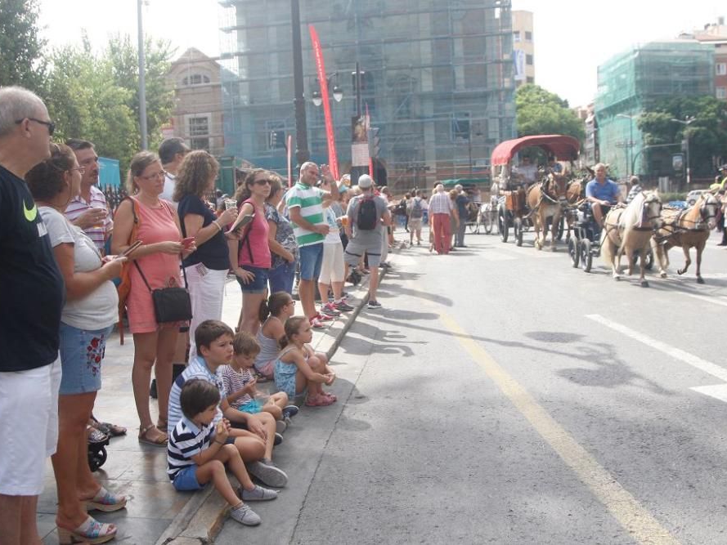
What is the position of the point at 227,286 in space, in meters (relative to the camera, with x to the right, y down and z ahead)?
(-2.69, 0.28, 15.39)

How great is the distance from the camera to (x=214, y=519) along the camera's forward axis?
4.04 m

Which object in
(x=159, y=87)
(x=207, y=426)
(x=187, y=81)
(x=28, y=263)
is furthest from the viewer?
(x=187, y=81)

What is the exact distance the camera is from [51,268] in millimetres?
3159

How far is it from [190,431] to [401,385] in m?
3.02

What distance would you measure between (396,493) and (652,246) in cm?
1119

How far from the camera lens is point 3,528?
10.0ft

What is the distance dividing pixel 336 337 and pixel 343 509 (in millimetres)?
4831

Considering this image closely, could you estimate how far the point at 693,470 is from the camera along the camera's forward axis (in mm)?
4528

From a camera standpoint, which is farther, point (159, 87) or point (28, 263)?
point (159, 87)

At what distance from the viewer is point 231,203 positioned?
9626 mm

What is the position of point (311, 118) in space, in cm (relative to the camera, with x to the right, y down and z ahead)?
(-381, -1137, 5735)

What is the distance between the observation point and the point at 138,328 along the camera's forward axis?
16.4 feet

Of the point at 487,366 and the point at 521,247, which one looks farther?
the point at 521,247

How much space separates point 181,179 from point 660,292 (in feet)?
29.1

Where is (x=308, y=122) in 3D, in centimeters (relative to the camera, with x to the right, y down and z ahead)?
(-399, -1090, 5648)

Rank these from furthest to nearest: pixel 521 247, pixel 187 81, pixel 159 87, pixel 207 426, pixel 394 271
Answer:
pixel 187 81
pixel 159 87
pixel 521 247
pixel 394 271
pixel 207 426

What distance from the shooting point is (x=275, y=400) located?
5733mm

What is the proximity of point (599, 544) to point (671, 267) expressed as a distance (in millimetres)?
13239

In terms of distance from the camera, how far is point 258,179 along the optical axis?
716 cm

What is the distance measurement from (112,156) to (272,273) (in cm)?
4117

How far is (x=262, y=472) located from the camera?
182 inches

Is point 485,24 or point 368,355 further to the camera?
point 485,24
